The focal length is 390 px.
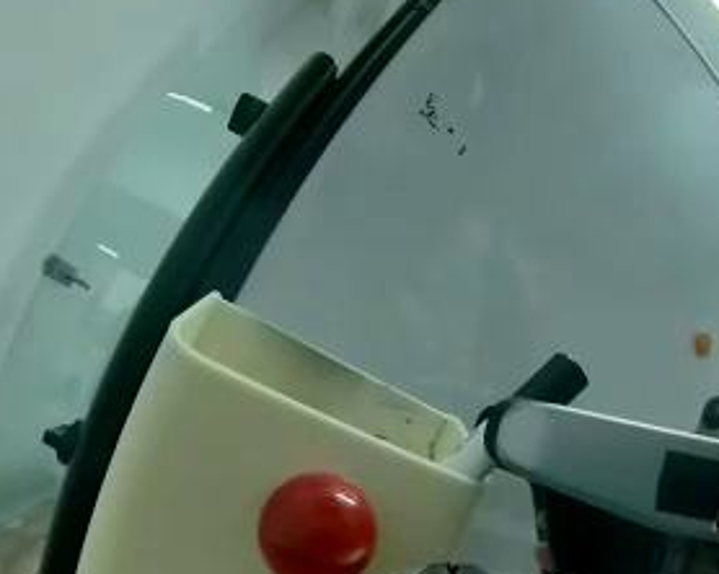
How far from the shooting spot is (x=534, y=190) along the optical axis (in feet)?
0.97

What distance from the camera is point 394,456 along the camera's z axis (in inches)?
4.40

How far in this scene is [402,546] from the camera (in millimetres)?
105

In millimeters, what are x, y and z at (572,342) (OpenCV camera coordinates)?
(167, 39, 276)

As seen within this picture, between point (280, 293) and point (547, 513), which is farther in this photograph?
point (280, 293)

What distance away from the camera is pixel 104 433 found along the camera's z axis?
6.62 inches

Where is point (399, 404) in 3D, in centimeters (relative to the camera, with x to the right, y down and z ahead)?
(1.7, 5.2, 16.9)

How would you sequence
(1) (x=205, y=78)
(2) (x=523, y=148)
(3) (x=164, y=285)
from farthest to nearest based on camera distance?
1. (1) (x=205, y=78)
2. (2) (x=523, y=148)
3. (3) (x=164, y=285)

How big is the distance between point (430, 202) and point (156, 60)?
2058mm

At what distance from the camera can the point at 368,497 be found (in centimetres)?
10.7

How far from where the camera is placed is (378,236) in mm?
246

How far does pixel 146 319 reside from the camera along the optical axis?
190 mm

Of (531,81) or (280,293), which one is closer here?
(280,293)

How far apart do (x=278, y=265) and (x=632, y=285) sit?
1.018 feet

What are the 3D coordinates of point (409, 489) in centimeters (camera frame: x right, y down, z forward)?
(1.4, 6.3, 11.0)

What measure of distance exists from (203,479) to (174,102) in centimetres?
236.7

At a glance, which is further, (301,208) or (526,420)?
(301,208)

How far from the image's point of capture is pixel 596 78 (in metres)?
0.36

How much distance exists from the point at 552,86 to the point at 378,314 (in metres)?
0.28

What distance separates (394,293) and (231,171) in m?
0.12

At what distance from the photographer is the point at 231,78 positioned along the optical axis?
2.28 meters

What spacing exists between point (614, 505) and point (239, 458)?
11.5 cm

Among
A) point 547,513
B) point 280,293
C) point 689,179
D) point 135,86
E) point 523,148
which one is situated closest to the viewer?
point 547,513
